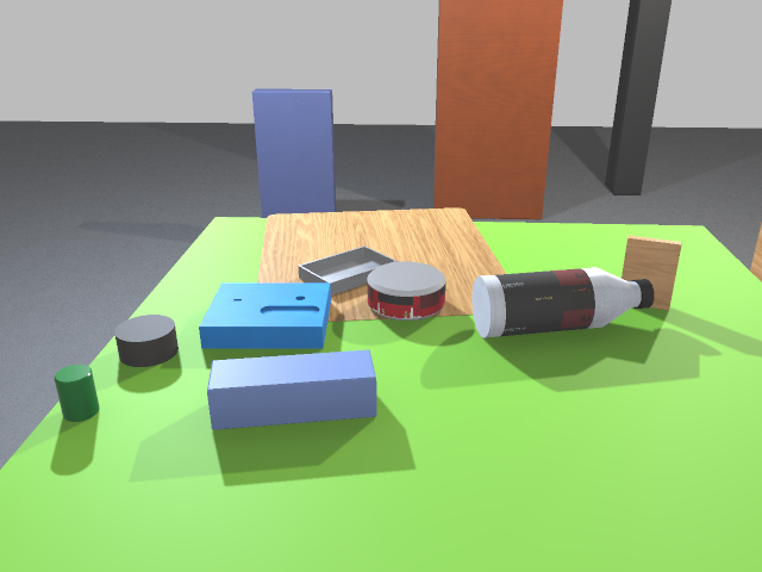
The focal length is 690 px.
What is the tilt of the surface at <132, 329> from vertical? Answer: 90 deg
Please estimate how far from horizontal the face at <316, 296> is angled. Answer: 0 deg
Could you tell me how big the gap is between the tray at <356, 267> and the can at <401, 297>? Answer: 0.029 metres
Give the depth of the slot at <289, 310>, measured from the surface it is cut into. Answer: 0.004 metres
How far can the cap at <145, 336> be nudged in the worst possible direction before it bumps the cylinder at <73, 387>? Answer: 0.061 metres
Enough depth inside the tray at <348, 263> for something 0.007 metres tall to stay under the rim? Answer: yes
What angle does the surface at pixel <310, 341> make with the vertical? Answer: 0 deg
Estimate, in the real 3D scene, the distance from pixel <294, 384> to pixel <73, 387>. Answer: 0.178 metres
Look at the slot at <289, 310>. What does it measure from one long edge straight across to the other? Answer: 0.020 metres
